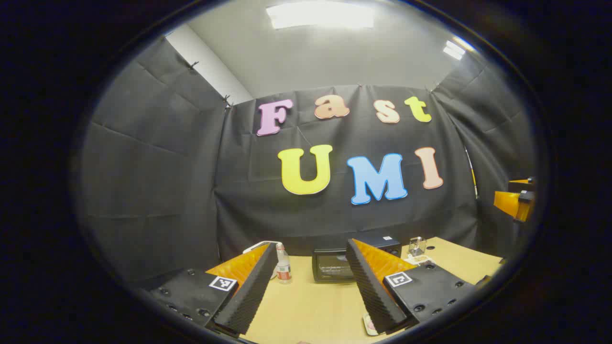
Question: Give me the depth of the spot at pixel 280,188. I need it in centimeters. Tell me briefly.
Answer: That's 94.7 cm.

Question: Does the gap between the lens and the black electric oven seen at 334,265 exceed 90 cm?
Answer: no

Question: Which is further off, the spot at pixel 245,109 or the spot at pixel 214,145? Tell me briefly.
Answer: The spot at pixel 245,109.

Question: Along the optical axis, what's the offset from the spot at pixel 233,150 to the spot at pixel 311,70, in centimeters? Tell me briefly.
Answer: by 105.9 cm

